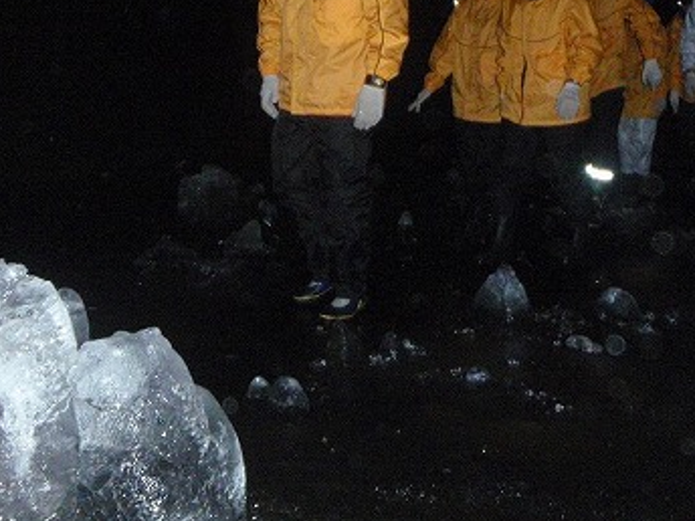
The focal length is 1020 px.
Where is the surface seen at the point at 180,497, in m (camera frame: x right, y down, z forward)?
(-0.46, 0.66, 2.87)

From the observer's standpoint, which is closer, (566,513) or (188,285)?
(566,513)

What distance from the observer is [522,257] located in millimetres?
6322

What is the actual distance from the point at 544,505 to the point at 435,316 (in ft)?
6.49

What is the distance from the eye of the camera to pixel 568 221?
673 centimetres

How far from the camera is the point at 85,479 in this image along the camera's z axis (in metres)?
2.91

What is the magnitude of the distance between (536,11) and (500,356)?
249 cm

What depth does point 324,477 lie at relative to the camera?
10.7 ft

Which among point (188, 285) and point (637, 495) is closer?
point (637, 495)

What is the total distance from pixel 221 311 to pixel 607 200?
406cm

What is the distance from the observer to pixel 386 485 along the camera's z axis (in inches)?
126

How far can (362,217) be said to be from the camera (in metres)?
5.07

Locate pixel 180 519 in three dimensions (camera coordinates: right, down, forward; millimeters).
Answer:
(-458, 709, 2840)

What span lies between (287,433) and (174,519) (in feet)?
2.66

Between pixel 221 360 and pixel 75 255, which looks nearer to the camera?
pixel 221 360

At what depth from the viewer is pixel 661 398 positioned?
395 centimetres

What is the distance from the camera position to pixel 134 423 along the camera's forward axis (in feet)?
9.67

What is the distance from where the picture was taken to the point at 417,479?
128 inches

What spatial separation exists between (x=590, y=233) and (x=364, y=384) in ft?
10.8

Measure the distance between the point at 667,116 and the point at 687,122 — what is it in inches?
325

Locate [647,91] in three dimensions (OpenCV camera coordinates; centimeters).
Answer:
(252, -142, 859)

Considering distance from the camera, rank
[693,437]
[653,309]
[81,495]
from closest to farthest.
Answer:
[81,495] → [693,437] → [653,309]

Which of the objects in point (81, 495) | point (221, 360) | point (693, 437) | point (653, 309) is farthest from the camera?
point (653, 309)
